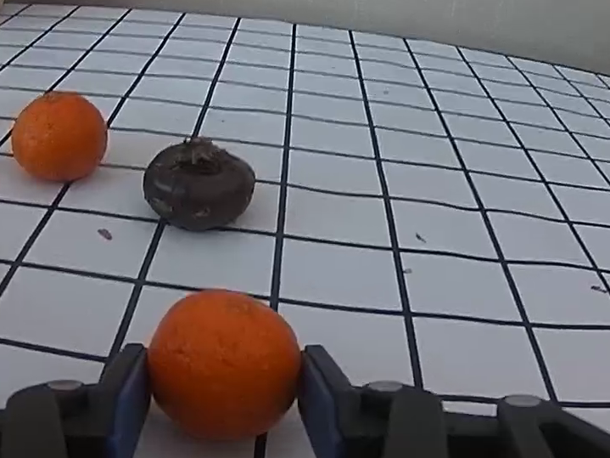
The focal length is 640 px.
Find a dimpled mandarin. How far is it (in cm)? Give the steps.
Position in the image: (225, 361)
Endpoints: (223, 290), (223, 442)
Size in pixels = 442 - 290 = 152 px
Actual size ≈ 3.4 cm
Depth = focal length * actual size / size in pixels = 640 * 3.4 / 152 = 14.3 cm
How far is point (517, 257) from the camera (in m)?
0.251
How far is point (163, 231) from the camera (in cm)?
25.2
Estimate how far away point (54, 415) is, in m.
0.087
